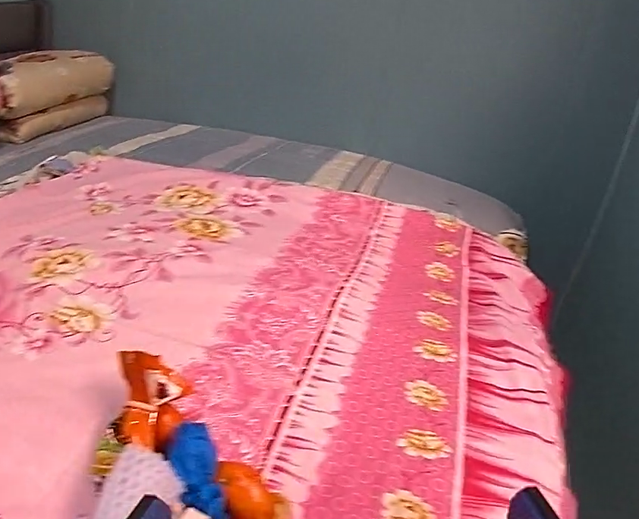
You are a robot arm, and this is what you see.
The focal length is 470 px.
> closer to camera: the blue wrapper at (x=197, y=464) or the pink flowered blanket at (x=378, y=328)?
the blue wrapper
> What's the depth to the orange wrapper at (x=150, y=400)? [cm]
37 cm
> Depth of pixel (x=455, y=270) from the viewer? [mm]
829 mm
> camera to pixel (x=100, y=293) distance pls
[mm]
607 mm
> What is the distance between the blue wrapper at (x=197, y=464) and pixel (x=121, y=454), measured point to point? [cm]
6 cm
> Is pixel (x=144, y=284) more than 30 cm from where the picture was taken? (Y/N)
Y
